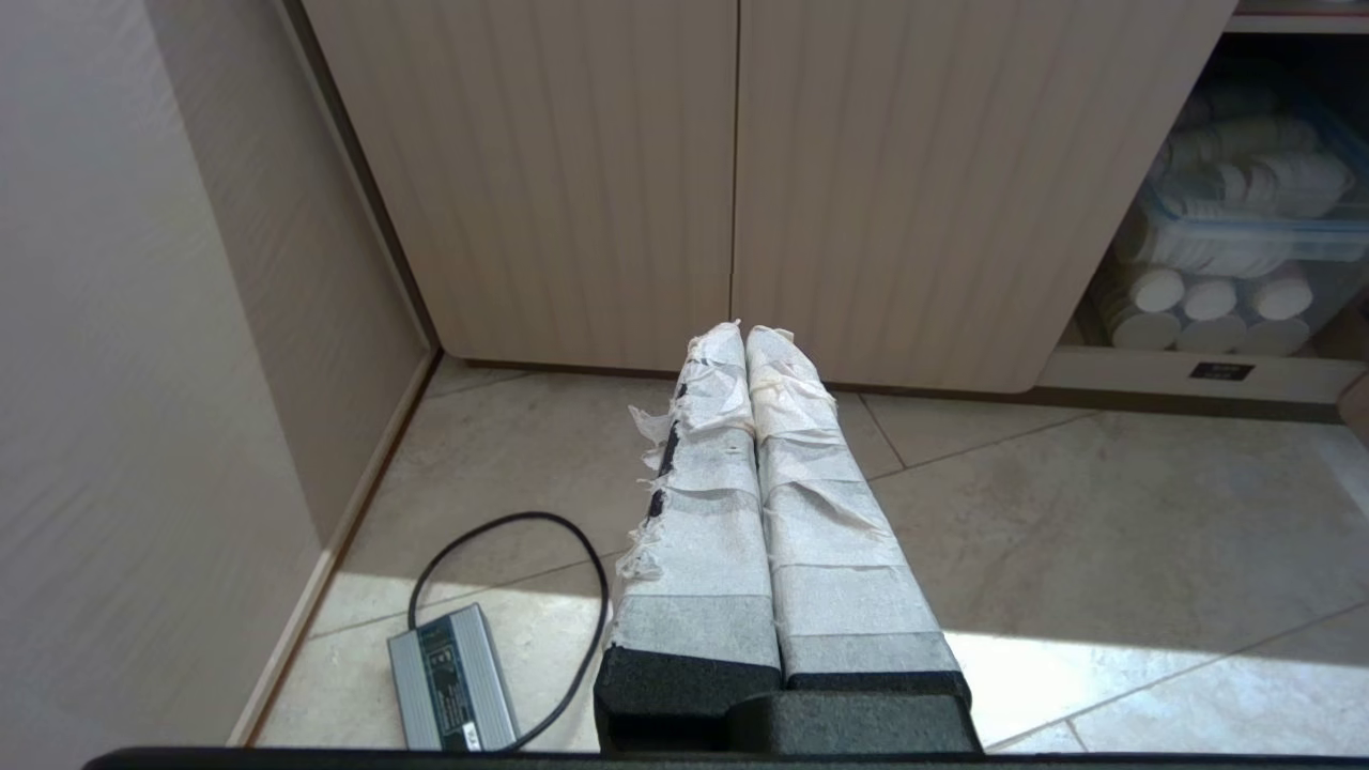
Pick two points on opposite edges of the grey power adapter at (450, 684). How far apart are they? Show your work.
True size: about 10.8 cm
Edge pixels: (398, 697), (501, 673)
Size in pixels = sqrt((501 - 398)^2 + (697 - 673)^2) = 106 px
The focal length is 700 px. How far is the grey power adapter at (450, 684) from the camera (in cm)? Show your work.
Depth = focal length * true size / size in pixels = 700 * 10.8 / 106 = 71.3 cm
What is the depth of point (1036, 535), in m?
0.896
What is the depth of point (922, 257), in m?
0.828
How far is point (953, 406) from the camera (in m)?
1.039
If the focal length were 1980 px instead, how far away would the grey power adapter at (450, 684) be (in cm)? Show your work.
Depth = focal length * true size / size in pixels = 1980 * 10.8 / 106 = 201.7 cm
